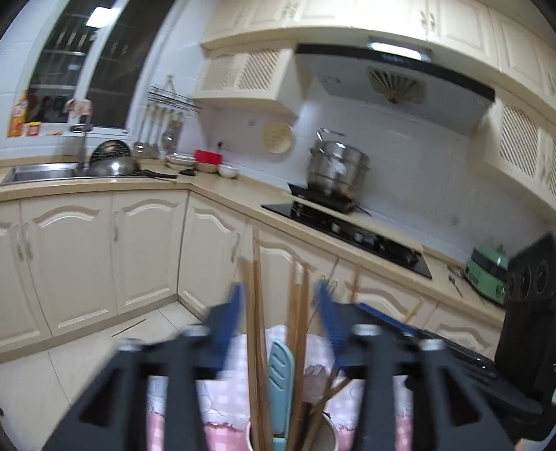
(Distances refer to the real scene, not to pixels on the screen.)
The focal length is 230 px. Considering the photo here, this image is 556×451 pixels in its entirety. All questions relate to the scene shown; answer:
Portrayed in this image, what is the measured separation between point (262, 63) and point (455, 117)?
112.0 cm

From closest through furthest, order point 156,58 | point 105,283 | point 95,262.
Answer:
point 95,262 < point 105,283 < point 156,58

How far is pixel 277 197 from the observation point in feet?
4.219

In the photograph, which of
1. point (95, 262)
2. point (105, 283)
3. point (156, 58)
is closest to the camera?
point (95, 262)

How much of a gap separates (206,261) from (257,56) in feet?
4.142

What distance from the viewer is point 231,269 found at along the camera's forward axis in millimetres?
1019

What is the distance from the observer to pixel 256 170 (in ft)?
5.182

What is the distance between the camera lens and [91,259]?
723 mm

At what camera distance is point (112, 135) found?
108.8 centimetres

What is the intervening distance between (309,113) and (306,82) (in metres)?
0.222

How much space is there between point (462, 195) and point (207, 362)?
1.377 metres

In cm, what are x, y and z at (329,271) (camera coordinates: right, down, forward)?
(18.4, 16.5, 78.5)

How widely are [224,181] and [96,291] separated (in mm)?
996

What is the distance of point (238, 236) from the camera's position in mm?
974

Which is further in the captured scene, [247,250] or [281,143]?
[281,143]

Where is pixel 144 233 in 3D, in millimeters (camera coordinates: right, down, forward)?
(-645, 37, 954)

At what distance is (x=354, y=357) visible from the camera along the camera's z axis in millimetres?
65

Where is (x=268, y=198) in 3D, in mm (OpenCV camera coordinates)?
(-51, -149, 1218)

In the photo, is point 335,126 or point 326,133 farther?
point 335,126

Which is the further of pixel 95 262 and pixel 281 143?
pixel 281 143

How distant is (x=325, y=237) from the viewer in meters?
0.810

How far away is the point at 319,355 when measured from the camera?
1.161 feet

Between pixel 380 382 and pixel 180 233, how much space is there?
1.253 metres
